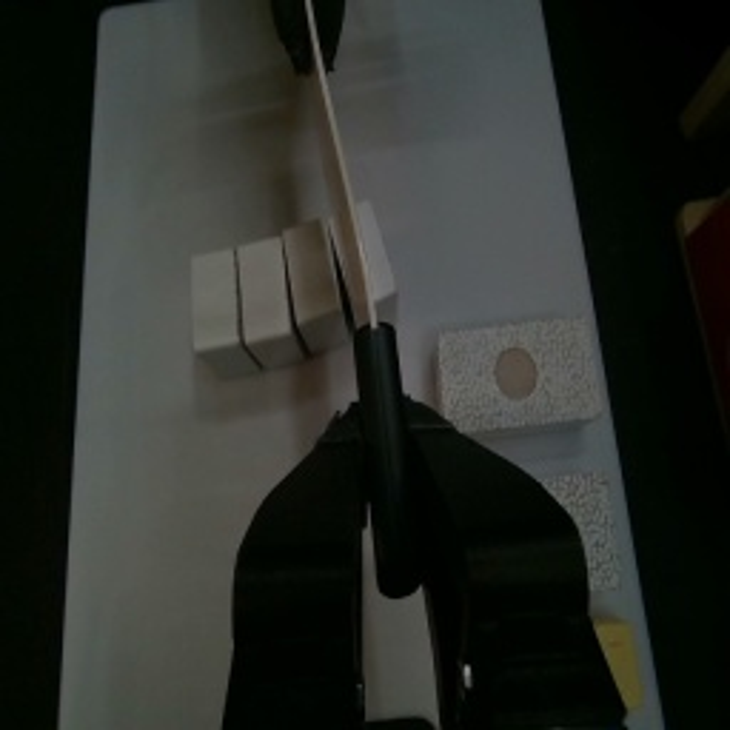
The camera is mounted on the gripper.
> In this picture, how far from the camera is the spot at pixel (600,355)?
In this image, the depth of the spot at pixel (600,355) is roughly 228 mm.
> How much distance separates the camera from the white board at (172,172)?
In this image, the depth of the white board at (172,172) is roughly 265 mm.
> Checking: how far is the spot at pixel (135,49) from my camera right now?
The spot at pixel (135,49) lies at roughly 287 mm from the camera.
